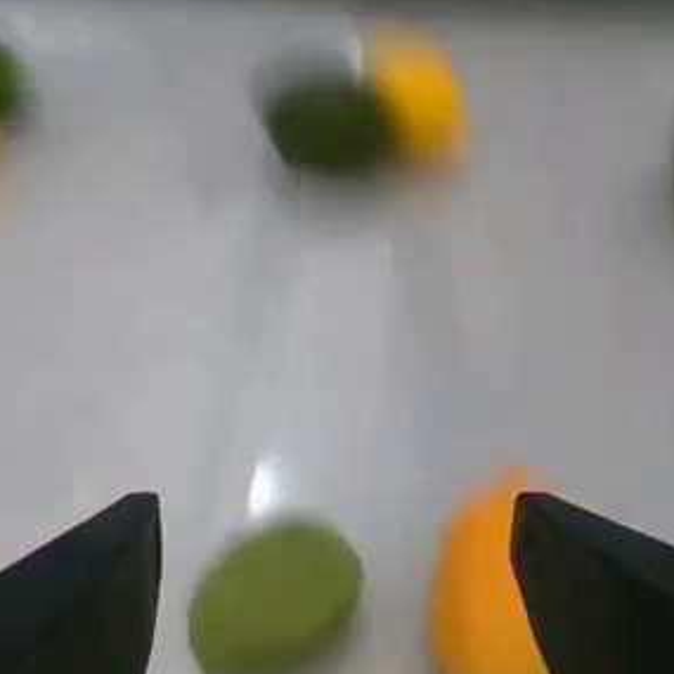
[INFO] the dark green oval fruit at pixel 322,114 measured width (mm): 63
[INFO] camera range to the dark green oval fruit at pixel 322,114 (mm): 382
